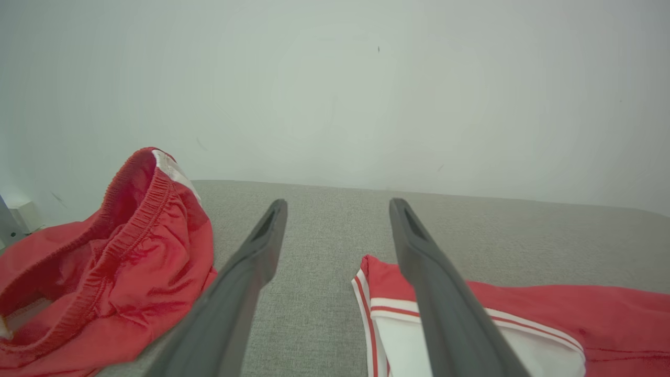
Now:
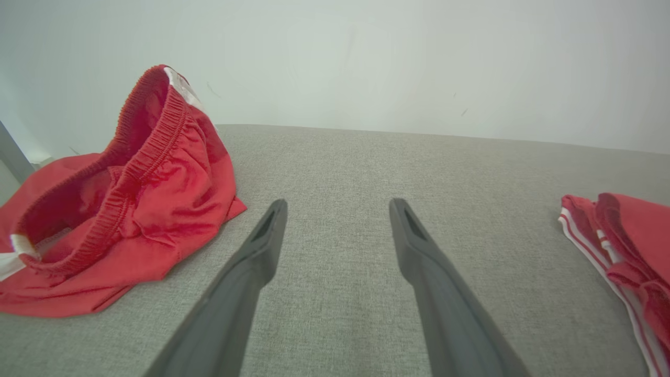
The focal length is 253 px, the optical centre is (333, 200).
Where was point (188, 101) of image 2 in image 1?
[173, 178]
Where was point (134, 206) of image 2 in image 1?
[111, 285]
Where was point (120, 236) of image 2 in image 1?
[95, 316]
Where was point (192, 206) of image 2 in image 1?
[168, 284]
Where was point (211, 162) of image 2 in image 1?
[191, 232]
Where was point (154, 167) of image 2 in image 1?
[134, 245]
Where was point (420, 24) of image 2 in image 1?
[395, 94]
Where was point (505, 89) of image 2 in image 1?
[475, 149]
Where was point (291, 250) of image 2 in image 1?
[263, 328]
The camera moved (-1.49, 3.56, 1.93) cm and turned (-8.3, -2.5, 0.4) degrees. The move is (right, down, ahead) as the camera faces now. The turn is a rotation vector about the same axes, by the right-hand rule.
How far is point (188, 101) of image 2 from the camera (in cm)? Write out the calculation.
Match in image 1: (173, 178)
Lens distortion: small
Without the rotation = (173, 178) rotated by (8.3, 2.5, -0.4) degrees = (184, 143)
Disparity in y = 143 - 101 = 42 px
Pixels from centre = 143 - 200 = -57 px
Depth = (focal length * move down - pixels from centre * move ahead) / disparity = (253 * 3.56 - (-57) * 1.93) / 42 = (900.68 - (-110.01)) / 42 = 1010.69 / 42 = 24.1 cm
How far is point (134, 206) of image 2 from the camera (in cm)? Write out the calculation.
Match in image 1: (111, 285)
Lens distortion: too large to triangulate
Depth ≈ 19.2 cm
